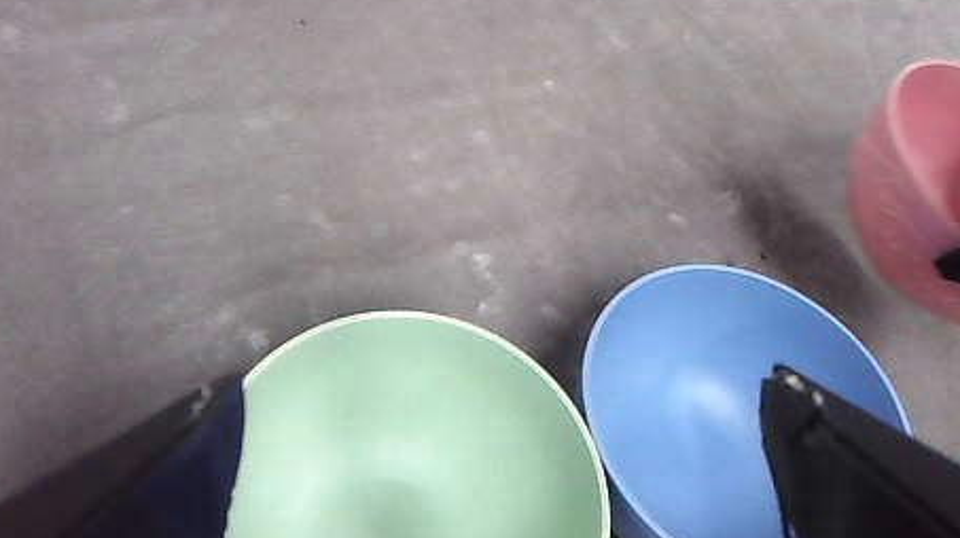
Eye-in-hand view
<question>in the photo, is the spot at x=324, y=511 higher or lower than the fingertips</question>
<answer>lower</answer>
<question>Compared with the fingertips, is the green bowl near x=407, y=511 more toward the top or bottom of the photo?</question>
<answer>bottom</answer>
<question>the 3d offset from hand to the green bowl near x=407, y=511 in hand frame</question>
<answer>left: 42 mm / down: 199 mm / forward: 231 mm</answer>
